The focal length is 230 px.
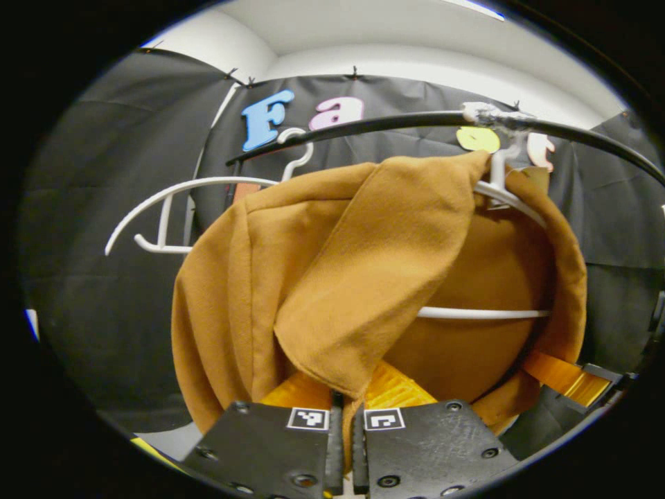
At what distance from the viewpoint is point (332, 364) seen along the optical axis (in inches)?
3.11

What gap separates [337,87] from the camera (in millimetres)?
655

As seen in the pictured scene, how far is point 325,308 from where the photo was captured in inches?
3.65

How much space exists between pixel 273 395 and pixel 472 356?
0.144 meters

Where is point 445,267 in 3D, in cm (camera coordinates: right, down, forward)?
(4.8, 0.9, 8.5)

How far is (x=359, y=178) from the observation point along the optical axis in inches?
4.03

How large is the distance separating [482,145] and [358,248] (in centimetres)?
77.8

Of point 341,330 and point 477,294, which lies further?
point 477,294

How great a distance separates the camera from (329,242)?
10.5 cm

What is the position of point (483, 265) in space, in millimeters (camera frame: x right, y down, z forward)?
(105, 12, 128)

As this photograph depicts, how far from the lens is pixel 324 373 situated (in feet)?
0.253

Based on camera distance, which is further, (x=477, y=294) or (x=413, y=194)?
(x=477, y=294)

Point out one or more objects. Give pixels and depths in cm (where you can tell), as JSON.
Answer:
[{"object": "empty white hanger", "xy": [163, 221]}, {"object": "brown garment", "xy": [337, 277], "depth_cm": 10.0}, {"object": "black rail", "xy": [393, 123], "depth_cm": 15.6}]

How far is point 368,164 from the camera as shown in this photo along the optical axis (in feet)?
0.339

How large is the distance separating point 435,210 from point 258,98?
1015 millimetres

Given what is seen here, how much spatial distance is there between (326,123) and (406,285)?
0.762m

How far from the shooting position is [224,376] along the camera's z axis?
4.10 inches
